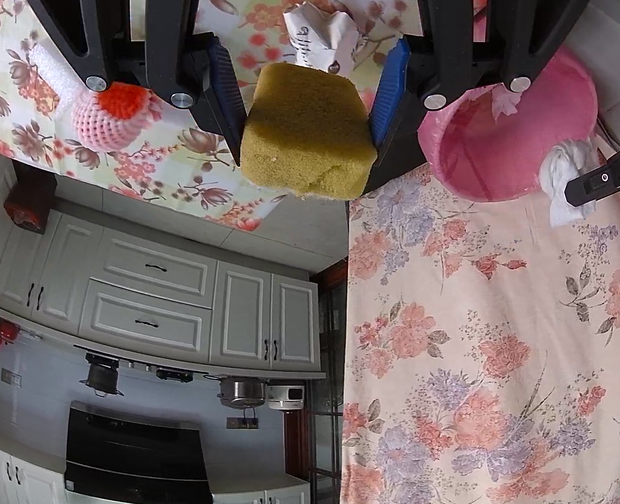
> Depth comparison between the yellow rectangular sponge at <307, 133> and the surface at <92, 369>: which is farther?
surface at <92, 369>
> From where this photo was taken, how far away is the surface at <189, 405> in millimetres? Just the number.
1767
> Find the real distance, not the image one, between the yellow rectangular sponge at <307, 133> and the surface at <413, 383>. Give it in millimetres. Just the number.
546
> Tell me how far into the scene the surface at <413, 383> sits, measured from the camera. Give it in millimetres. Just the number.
508
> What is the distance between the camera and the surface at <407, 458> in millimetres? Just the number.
451
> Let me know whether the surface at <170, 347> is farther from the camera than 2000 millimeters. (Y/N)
N
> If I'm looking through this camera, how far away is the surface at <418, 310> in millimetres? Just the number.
549
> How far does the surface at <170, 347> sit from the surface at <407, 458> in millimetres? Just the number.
1344
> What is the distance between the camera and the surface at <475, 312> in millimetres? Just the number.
430
